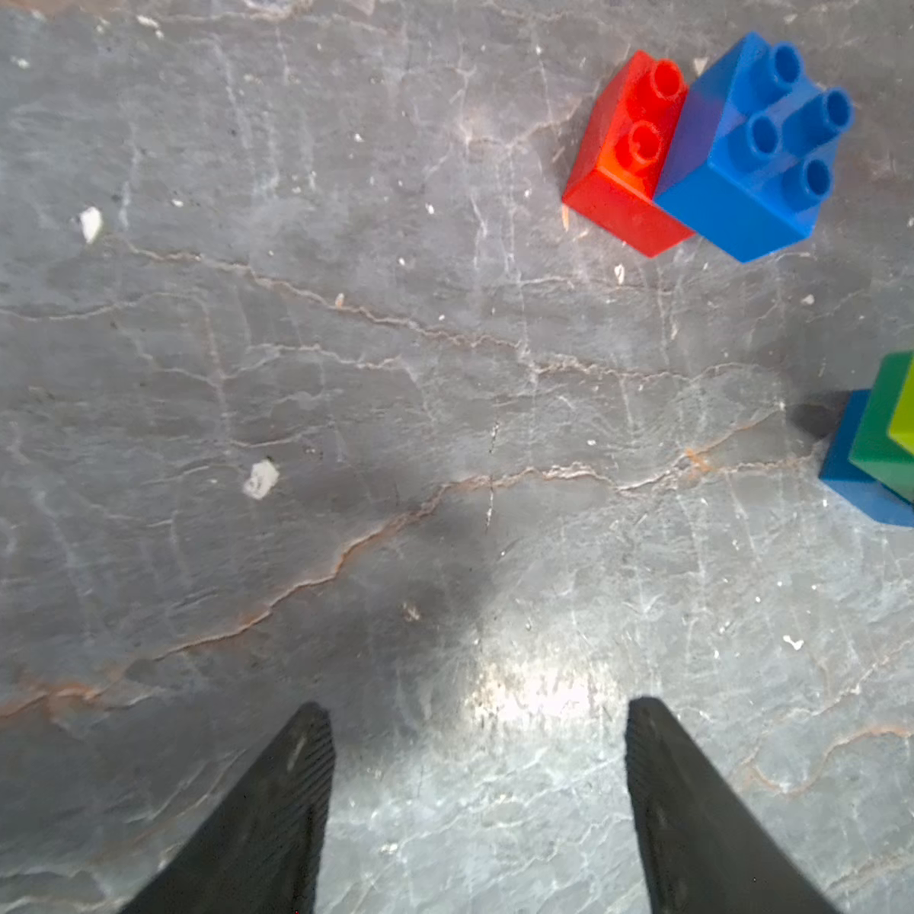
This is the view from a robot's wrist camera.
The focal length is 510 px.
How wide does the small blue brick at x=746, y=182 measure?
approximately 3.5 centimetres
